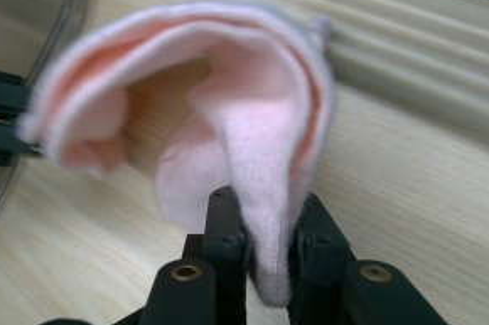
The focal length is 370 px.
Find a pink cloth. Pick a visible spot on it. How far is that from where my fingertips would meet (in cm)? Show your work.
Where the fingertips would meet: at (257, 214), depth ≈ 11.2 cm
Pink cloth: at (248, 140), depth ≈ 9.2 cm
Forward = object depth - fingertip depth = 9.2 - 11.2 = -2.0 cm
Right of the fingertips ≈ -0.4 cm
Down from the fingertips ≈ -2.0 cm
Straight-line distance = √(forward² + right² + down²) = √((-2.0)² + (-0.4)² + (-2.0)²) = 2.9 cm
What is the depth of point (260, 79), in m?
0.093
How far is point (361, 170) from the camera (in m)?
0.127
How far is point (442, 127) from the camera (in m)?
0.121
